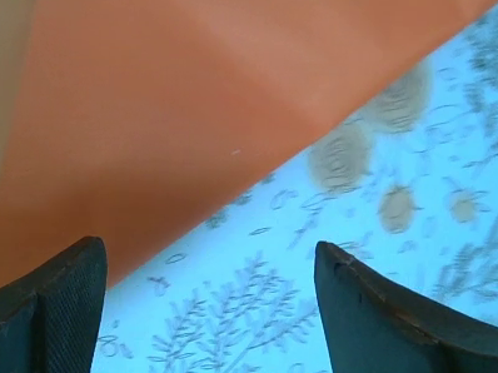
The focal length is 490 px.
Tell me whether the jaws would still fall short of the orange paper at column 218, row 23 once pushed 5cm along their axis. Yes or no?
Answer: yes
Sideways move to line up with the orange paper at column 218, row 23, please. Reply in plain English.
Answer: About 0.3cm right.
